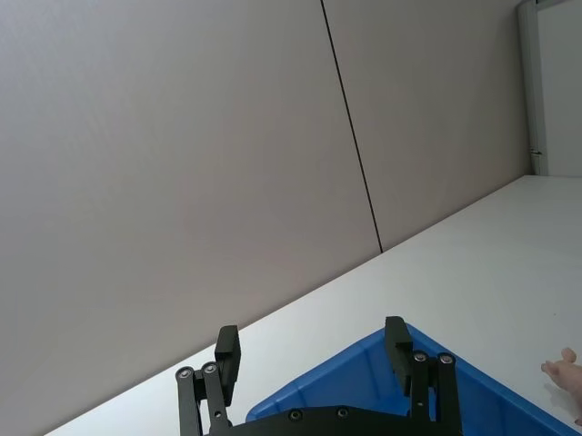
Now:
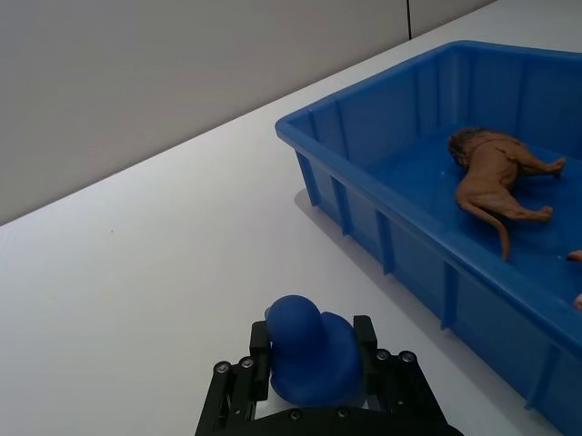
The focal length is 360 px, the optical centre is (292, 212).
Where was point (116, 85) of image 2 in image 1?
[124, 323]
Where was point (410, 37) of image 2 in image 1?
[381, 250]
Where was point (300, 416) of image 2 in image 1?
on the gripper
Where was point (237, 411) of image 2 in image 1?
on the gripper
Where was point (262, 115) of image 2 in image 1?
[249, 340]
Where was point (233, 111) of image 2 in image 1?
hidden
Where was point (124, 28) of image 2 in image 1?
[135, 279]
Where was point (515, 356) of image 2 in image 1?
out of view
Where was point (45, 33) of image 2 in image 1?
[72, 292]
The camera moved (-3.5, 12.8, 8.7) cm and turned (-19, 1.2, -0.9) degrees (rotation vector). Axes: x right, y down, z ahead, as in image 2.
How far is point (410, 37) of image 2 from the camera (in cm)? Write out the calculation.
Same point in image 1: (381, 250)
Lens distortion: small
With the camera's turn undone = (381, 250) rotated by (19, -1.2, 0.9) degrees = (375, 131)
Disparity in y = 131 − 37 = 94 px
Pixels from centre = 131 − 212 = -81 px
Depth = (focal length × move down − pixels from centre × move ahead) ÷ disparity = (360 × 12.8 − (-81) × 8.7) ÷ 94 = (4608 − (-704.7)) ÷ 94 = 5312.7 ÷ 94 = 56.5 cm
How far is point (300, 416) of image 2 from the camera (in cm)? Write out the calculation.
Same point in image 1: it moves with the camera, so can't triangulate
Estimated depth ≈ 11.5 cm
